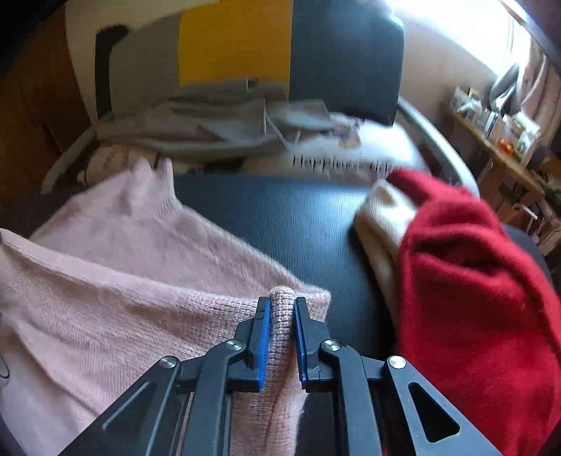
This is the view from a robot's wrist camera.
Say how far the sweater located at <116, 309> is from the spot at <296, 200>. Measure in millimeters. roughly 214 mm
distance camera the grey garment located at <196, 133>
Measure in millimeters. 449 mm, roughly.
depth from camera for the spot at <383, 266>
Measure in millimeters. Approximately 172 mm.
Depth reading at the sweater located at <116, 309> in millimeters? 134 mm from the camera.
depth from camera for the white cushion located at <368, 154>
Measure in millimeters. 475 mm from the camera.
Give me the depth of the black seat located at <291, 225>. Measure in millimeters. Somewhere near 225 mm.
Compute the depth of the spot at <274, 367> in camera coordinates. Measure in millimeters. Roughly 104 mm from the viewpoint.
